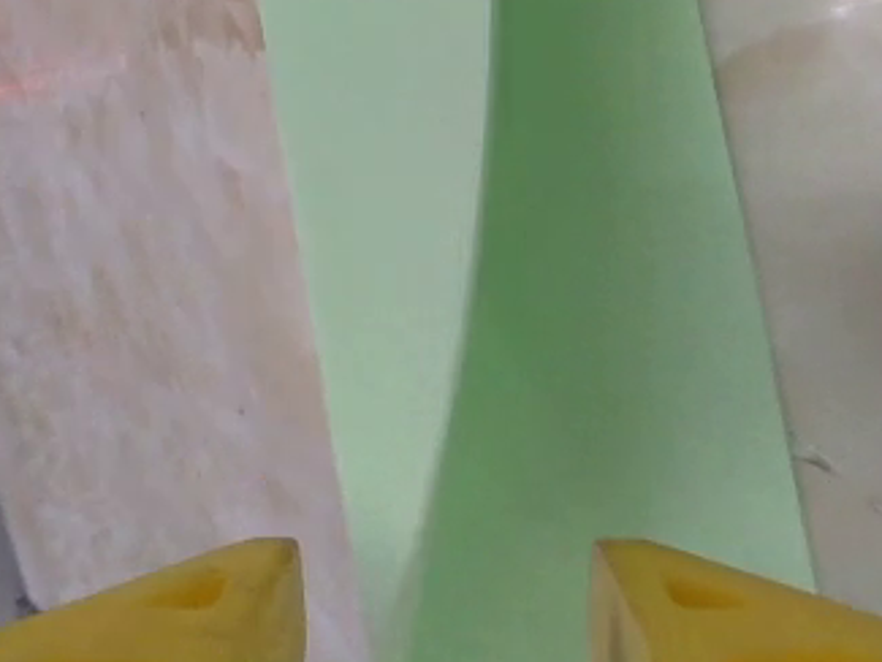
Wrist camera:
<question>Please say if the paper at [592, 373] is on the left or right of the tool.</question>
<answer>Right.</answer>
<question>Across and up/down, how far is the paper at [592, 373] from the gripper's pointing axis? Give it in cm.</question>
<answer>Right 2.2 centimeters / down 2.0 centimeters.</answer>
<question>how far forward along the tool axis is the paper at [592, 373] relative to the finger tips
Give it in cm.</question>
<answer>6.1 centimeters.</answer>
